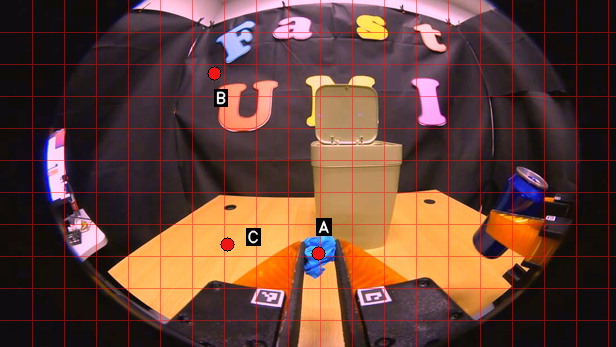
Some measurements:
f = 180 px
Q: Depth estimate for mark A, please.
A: approx. 12.4 cm
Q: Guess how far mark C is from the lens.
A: approx. 42.8 cm
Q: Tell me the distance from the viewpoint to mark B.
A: approx. 67.8 cm
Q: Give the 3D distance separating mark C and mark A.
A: approx. 41.1 cm
